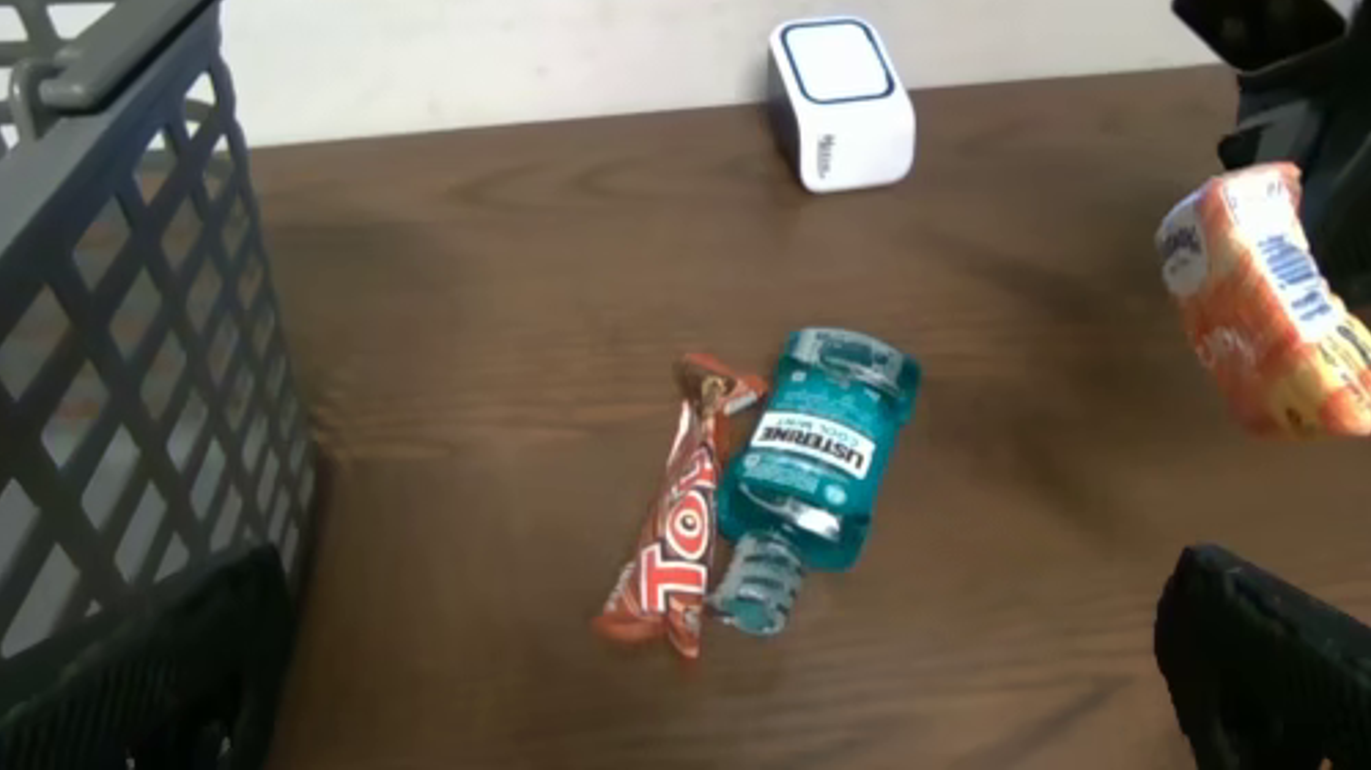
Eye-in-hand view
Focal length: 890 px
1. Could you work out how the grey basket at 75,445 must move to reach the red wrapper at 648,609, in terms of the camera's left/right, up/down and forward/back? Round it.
Right 13 centimeters; down 10 centimeters; forward 16 centimeters.
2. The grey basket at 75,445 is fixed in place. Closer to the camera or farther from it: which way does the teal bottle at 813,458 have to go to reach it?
Closer.
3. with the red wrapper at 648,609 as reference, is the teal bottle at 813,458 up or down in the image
Up.
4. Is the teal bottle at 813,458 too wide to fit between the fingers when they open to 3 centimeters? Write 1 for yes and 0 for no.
1
